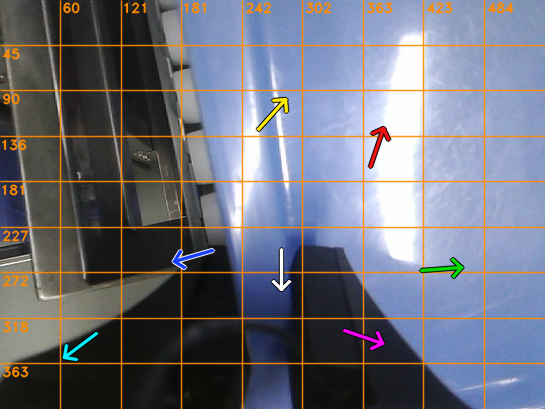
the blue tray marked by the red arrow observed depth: 12.9 cm
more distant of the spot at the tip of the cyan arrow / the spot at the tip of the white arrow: the spot at the tip of the white arrow
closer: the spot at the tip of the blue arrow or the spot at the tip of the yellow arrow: the spot at the tip of the yellow arrow
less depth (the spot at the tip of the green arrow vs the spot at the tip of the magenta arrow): the spot at the tip of the magenta arrow
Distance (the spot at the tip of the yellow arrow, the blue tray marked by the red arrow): 3.1 cm
